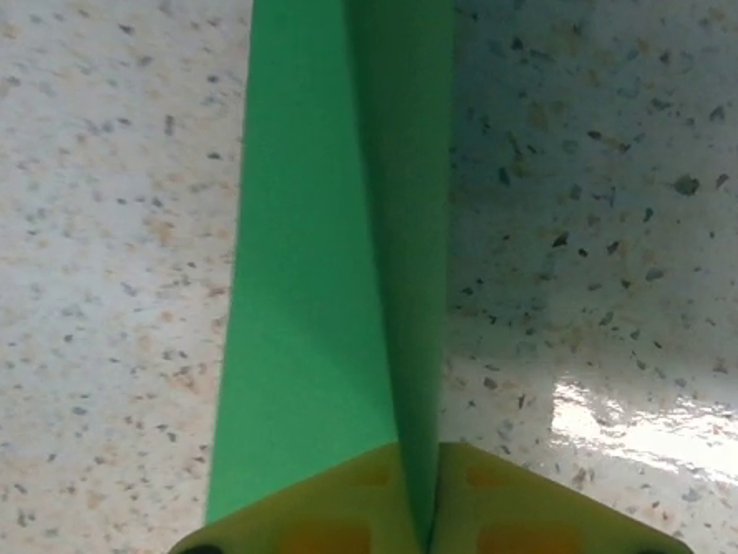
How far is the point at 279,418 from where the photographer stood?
0.492 feet

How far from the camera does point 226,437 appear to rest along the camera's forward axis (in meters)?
0.158

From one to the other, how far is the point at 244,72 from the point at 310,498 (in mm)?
88

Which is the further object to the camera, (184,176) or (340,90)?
(184,176)

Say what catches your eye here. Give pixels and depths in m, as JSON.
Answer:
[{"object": "paper plane", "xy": [329, 176], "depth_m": 0.128}]

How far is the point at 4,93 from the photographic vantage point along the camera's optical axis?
15.8 centimetres

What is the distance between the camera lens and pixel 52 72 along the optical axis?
0.150 metres

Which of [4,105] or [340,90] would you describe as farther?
[4,105]

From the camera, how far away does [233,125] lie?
0.441ft

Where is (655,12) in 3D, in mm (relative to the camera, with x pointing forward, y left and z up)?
(98, -46, 42)

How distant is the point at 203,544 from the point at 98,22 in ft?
0.388

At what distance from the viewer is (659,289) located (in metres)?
0.109

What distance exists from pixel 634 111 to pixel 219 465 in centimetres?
12.3

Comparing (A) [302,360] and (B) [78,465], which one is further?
(B) [78,465]

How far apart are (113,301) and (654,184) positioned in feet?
0.409

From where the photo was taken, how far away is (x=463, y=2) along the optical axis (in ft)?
0.359

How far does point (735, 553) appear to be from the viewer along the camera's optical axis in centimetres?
11.6

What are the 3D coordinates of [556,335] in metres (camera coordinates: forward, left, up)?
(0.119, -0.035, -0.011)
